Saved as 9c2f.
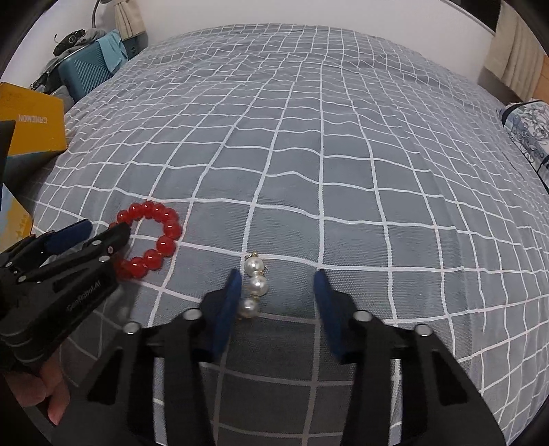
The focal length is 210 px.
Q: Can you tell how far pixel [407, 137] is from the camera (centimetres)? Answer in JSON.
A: {"value_cm": 23.1}
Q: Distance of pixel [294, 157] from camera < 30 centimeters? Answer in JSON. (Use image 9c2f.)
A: {"value": true}
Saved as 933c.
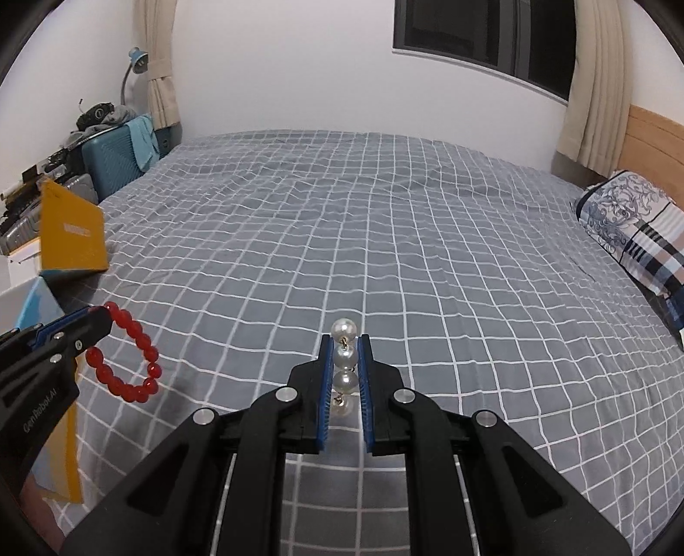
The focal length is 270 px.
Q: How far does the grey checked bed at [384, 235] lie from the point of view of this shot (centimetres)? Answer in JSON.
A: {"value_cm": 48.1}
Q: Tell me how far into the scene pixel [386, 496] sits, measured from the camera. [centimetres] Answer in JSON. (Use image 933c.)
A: {"value_cm": 15.5}
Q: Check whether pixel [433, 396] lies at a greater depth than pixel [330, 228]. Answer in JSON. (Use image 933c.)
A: {"value": false}
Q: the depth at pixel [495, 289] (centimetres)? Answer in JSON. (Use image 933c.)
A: {"value_cm": 36.8}
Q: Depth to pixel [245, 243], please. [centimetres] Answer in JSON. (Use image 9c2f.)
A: {"value_cm": 13.0}
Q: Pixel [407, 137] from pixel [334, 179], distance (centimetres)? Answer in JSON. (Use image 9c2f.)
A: {"value_cm": 16.0}
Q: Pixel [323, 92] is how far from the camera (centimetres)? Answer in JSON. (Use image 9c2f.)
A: {"value_cm": 30.1}
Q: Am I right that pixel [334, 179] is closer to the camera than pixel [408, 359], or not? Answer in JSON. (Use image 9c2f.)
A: {"value": false}
